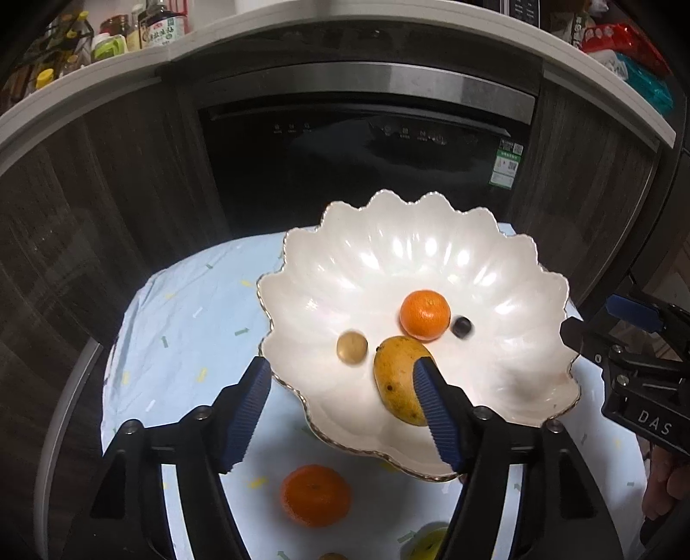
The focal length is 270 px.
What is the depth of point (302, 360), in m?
0.189
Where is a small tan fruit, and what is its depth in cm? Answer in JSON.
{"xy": [352, 346], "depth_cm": 21.2}
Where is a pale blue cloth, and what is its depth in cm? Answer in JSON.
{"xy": [181, 318], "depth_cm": 25.3}
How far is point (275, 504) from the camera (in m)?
0.146
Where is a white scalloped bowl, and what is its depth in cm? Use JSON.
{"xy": [414, 258], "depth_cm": 28.9}
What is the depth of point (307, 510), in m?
0.121
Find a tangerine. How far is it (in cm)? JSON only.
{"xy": [424, 315], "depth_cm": 21.3}
